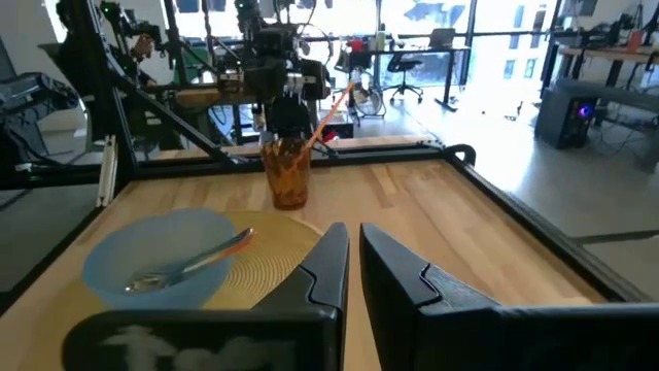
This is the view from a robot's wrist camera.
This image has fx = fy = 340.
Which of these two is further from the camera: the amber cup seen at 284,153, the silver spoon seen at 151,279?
amber cup
